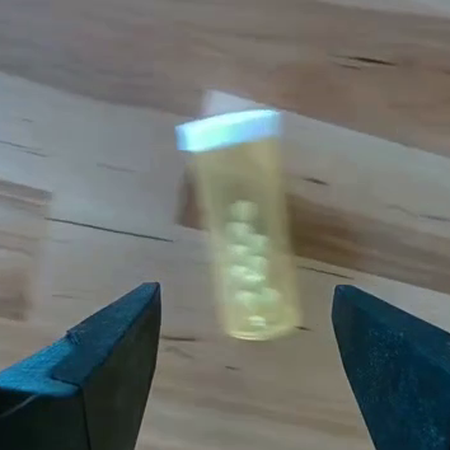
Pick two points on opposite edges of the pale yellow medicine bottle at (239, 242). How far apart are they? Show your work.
Actual size ~ 7.2 cm
Edge pixels: (227, 113), (249, 339)
Apparent size = sqrt((249 - 227)**2 + (339 - 113)**2) = 227 px
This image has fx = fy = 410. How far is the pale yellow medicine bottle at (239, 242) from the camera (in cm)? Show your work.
Depth = focal length * actual size / apparent size = 410 * 7.2 / 227 = 13.0 cm
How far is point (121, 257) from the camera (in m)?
0.133
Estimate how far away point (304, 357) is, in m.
0.138
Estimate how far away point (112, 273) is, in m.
0.133
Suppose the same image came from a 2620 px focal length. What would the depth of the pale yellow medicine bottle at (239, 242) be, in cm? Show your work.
Depth = focal length * actual size / apparent size = 2620 * 7.2 / 227 = 83.1 cm
